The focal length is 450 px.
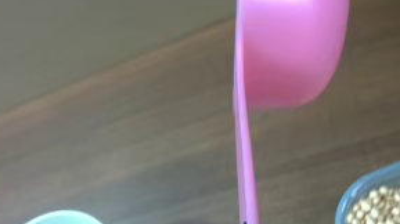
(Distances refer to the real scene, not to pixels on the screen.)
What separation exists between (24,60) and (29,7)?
9.5 centimetres

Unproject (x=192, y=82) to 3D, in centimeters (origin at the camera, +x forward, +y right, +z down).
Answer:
(55.4, -0.6, -3.6)

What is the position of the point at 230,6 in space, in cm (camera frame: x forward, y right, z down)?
(56.1, 4.0, -13.2)

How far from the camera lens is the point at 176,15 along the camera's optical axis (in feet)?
1.870

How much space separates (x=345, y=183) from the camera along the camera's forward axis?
1.306 feet

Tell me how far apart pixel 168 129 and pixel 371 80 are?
0.777 feet

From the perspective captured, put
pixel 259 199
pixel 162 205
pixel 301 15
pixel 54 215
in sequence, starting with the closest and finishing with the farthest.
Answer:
pixel 301 15 → pixel 54 215 → pixel 259 199 → pixel 162 205

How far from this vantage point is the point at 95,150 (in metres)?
0.575

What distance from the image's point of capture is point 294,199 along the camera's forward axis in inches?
16.33

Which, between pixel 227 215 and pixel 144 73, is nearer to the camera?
pixel 227 215

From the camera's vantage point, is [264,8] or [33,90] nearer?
[264,8]

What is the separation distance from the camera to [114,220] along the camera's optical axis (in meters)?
0.508

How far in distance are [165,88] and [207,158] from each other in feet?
0.405

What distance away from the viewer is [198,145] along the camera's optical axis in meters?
0.501

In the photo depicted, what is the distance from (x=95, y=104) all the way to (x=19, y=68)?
0.113 meters

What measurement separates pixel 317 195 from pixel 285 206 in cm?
3.2

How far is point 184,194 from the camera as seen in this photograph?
48.0 centimetres

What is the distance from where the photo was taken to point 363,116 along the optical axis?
420 millimetres

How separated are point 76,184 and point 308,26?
1.628 feet

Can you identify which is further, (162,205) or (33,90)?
(33,90)

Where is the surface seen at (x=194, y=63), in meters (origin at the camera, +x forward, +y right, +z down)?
(0.568, -0.004, -0.061)

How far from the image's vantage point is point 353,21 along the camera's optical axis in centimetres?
48.2

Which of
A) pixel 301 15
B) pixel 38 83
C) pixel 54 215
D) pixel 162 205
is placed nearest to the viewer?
pixel 301 15
